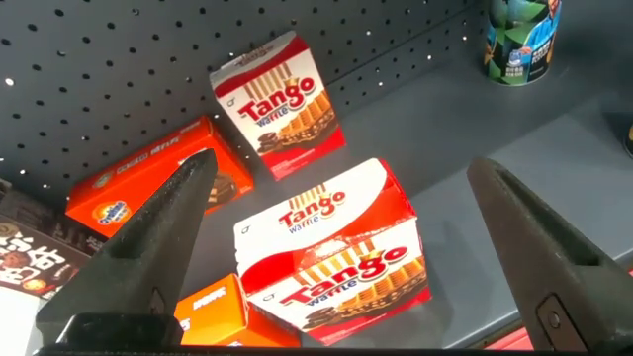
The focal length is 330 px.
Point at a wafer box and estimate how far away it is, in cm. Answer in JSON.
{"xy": [332, 267], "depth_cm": 17.6}
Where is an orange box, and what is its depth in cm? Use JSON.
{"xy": [109, 197], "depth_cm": 33.7}
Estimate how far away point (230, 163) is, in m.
0.369
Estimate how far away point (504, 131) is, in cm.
34.1
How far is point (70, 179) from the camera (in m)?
0.355
